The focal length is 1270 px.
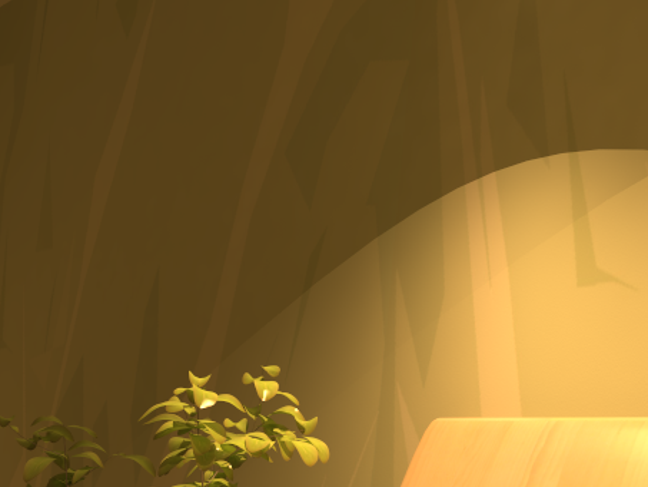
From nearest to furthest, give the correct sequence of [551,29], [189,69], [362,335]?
[551,29]
[362,335]
[189,69]

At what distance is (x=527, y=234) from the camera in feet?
7.40

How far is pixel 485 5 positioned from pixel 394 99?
11.5 inches

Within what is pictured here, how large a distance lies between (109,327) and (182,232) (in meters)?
0.40

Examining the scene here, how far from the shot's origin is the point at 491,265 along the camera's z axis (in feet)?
7.58

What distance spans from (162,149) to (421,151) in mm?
1082

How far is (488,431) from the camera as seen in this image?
2.13m

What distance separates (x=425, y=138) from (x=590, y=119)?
432 millimetres

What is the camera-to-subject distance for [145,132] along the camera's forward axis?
3518 millimetres

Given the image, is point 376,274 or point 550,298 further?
point 376,274

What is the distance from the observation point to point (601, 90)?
218 centimetres

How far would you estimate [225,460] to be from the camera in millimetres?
2101

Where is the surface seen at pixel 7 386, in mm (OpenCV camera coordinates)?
(-965, 434, 3894)

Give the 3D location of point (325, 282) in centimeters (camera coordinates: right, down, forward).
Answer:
(0, 8, 271)

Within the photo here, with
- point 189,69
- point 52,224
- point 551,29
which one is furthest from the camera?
point 52,224

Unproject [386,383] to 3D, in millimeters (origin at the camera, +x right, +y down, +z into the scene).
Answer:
(123, 272, 2478)

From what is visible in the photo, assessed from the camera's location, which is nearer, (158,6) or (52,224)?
(158,6)

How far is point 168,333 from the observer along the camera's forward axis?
319 cm

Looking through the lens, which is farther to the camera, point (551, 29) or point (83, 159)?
point (83, 159)

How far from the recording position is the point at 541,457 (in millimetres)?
1996

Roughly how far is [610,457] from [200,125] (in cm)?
169

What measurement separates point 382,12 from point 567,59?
0.60m

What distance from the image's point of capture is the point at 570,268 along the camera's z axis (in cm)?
216
